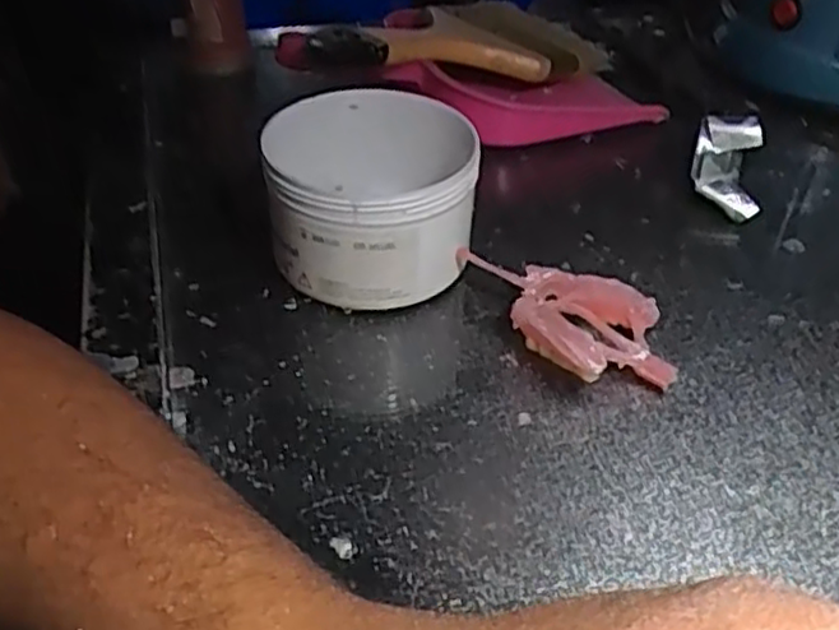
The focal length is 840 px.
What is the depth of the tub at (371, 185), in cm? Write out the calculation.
Opposite edges: (369, 87), (369, 310)
Actual size ~ 9.9 cm
Size in the image = 310 - 87 = 223 px
Depth = focal length * actual size / size in the image = 840 * 9.9 / 223 = 37.3 cm
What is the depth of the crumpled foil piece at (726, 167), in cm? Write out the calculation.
Opposite edges: (740, 116), (735, 222)
Actual size ~ 5.5 cm
Size in the image = sqrt((740 - 735)**2 + (222 - 116)**2) = 106 px
Depth = focal length * actual size / size in the image = 840 * 5.5 / 106 = 43.6 cm
